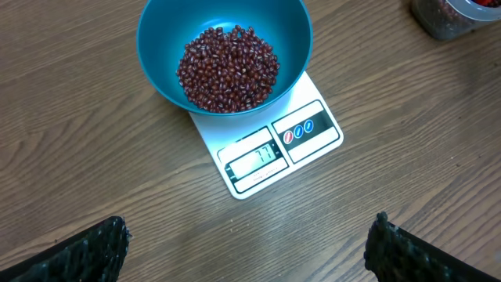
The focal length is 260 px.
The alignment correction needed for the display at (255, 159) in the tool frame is 0.005 m right and 0.078 m down.
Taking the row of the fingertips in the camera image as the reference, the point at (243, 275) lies below it.
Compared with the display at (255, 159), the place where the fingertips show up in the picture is lower.
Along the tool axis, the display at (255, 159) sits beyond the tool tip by 0.188 m.
